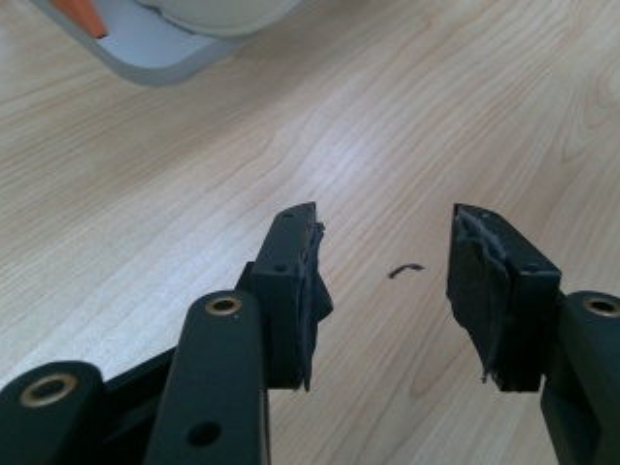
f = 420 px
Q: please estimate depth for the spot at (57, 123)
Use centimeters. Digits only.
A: 19
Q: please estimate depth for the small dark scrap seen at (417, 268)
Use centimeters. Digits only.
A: 20
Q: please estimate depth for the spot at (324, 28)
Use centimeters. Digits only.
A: 26
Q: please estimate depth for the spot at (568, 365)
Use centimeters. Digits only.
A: 7
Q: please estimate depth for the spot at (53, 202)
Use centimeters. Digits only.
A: 18
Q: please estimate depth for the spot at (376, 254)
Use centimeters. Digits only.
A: 20
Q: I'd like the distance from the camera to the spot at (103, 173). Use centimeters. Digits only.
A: 19
